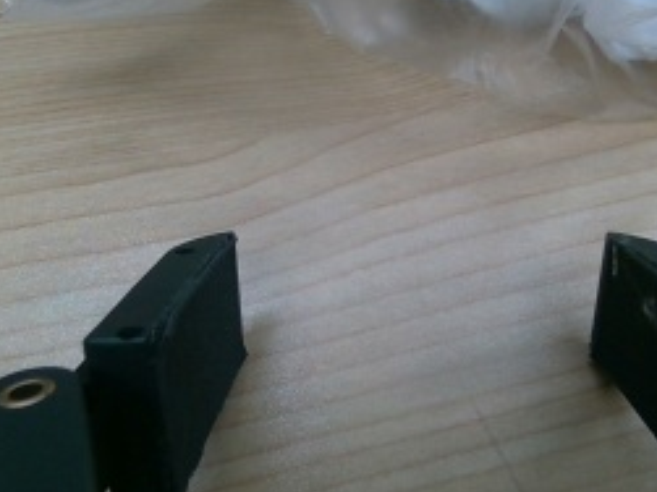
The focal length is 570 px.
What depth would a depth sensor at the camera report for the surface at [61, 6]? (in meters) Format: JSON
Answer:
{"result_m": 0.137}
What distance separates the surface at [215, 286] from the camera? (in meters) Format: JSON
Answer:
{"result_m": 0.083}
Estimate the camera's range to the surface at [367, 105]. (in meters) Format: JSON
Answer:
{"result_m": 0.136}
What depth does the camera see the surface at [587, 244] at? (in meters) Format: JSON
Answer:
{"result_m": 0.115}
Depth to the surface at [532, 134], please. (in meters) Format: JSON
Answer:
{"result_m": 0.130}
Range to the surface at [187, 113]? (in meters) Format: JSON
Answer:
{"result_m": 0.138}
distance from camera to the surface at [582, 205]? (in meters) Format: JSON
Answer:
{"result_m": 0.120}
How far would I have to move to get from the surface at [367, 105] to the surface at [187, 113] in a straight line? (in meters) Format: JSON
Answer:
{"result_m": 0.043}
